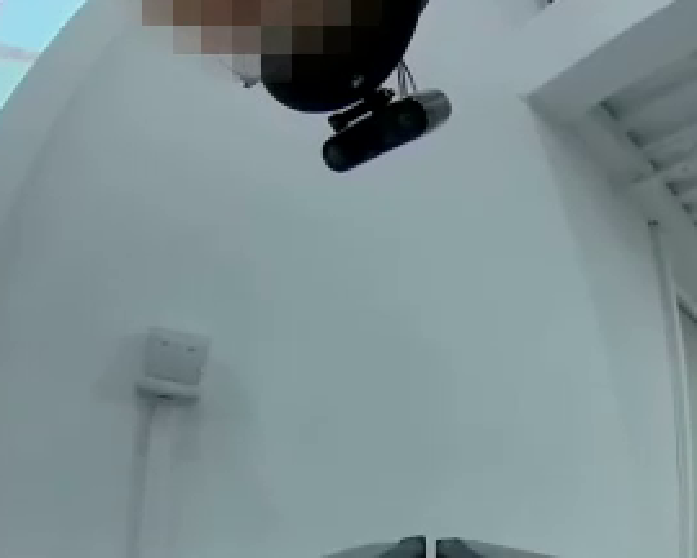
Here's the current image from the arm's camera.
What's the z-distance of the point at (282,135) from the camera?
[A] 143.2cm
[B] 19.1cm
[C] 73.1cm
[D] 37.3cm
[C] 73.1cm
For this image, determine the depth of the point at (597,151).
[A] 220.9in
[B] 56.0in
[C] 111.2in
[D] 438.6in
[B] 56.0in
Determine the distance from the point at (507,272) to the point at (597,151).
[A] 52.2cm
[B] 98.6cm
[B] 98.6cm
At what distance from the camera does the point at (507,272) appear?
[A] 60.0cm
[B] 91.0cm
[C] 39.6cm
[B] 91.0cm
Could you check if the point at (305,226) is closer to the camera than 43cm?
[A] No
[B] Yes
[A] No
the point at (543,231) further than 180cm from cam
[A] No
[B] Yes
[A] No
